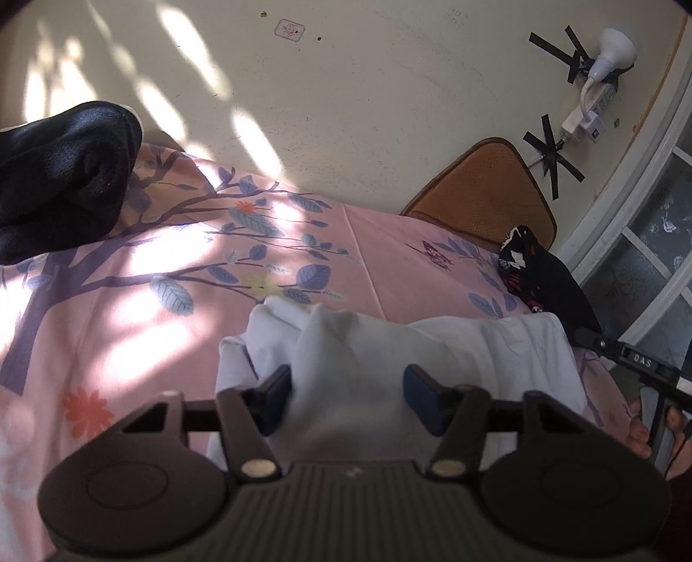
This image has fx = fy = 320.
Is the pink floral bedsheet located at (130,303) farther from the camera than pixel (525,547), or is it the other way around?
pink floral bedsheet located at (130,303)

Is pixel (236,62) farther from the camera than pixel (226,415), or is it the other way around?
pixel (236,62)

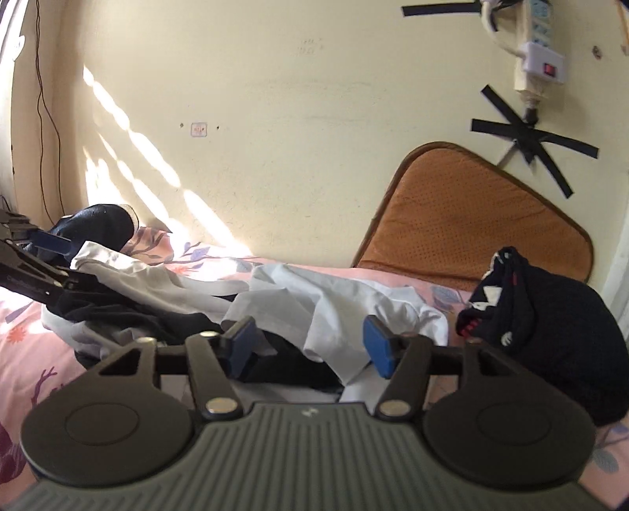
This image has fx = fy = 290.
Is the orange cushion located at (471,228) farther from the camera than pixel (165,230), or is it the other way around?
pixel (165,230)

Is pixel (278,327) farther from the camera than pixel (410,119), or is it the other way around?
pixel (410,119)

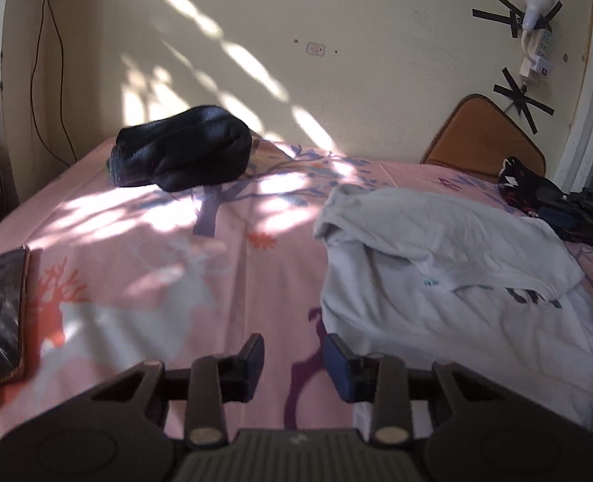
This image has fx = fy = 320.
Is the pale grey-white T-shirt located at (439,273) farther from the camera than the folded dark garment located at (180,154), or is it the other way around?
folded dark garment

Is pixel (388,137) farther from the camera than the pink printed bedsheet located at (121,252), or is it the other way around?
pixel (388,137)

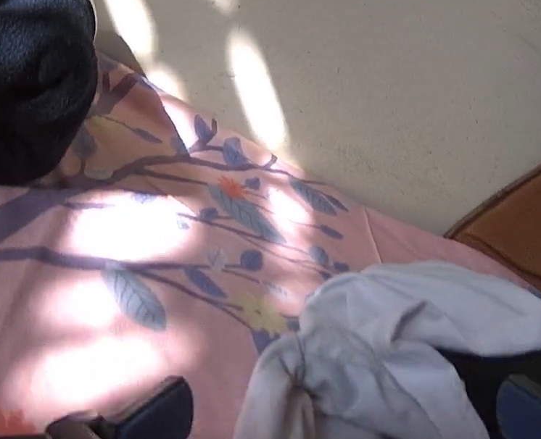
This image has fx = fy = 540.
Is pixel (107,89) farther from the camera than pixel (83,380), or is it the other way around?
pixel (107,89)

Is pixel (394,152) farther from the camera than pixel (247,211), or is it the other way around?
pixel (394,152)

